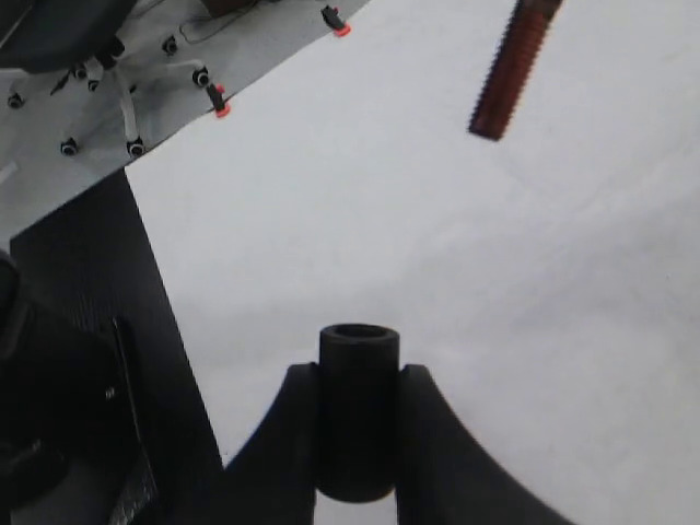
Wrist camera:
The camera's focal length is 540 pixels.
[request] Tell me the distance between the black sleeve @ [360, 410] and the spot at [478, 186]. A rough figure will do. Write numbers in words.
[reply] Thirty-five centimetres.
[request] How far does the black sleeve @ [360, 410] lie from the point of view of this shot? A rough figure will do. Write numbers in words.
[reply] Ten centimetres.
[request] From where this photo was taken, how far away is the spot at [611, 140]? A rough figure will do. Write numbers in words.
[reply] Forty-one centimetres.
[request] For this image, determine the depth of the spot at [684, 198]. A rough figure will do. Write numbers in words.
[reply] Thirty-seven centimetres.
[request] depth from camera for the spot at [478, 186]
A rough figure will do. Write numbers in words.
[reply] Forty-four centimetres.
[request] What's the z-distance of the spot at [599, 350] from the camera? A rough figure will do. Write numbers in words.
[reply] Thirty-four centimetres.
